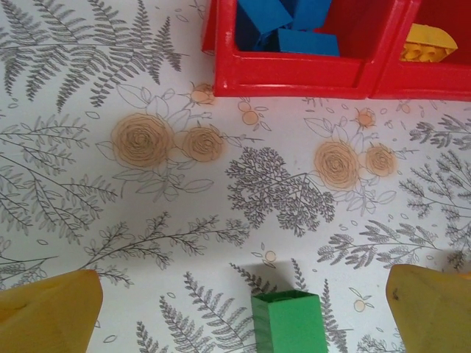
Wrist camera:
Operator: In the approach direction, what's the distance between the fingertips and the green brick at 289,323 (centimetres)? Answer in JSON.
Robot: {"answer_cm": 3.5}
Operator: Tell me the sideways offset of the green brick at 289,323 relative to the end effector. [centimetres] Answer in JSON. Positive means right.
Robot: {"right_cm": 2.6}
